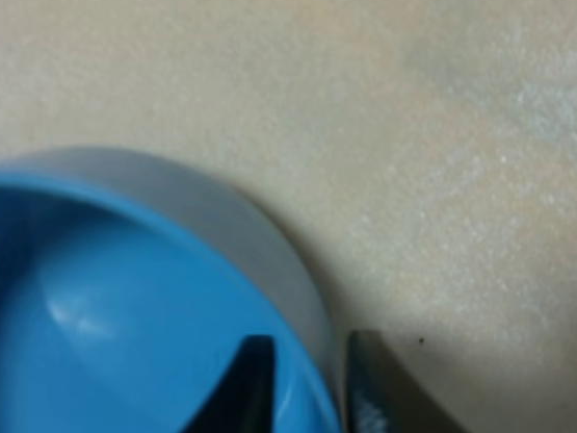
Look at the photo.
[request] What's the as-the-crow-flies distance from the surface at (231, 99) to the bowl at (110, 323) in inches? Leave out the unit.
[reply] 2.5
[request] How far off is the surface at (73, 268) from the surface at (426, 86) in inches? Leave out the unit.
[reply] 3.7
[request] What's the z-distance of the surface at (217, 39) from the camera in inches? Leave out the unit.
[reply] 5.7
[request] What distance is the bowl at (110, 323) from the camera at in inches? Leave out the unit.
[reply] 6.3
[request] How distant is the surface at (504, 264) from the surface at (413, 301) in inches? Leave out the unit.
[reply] 0.9
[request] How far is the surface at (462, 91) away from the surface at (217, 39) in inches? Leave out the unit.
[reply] 2.2
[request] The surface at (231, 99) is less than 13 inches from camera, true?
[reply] Yep.
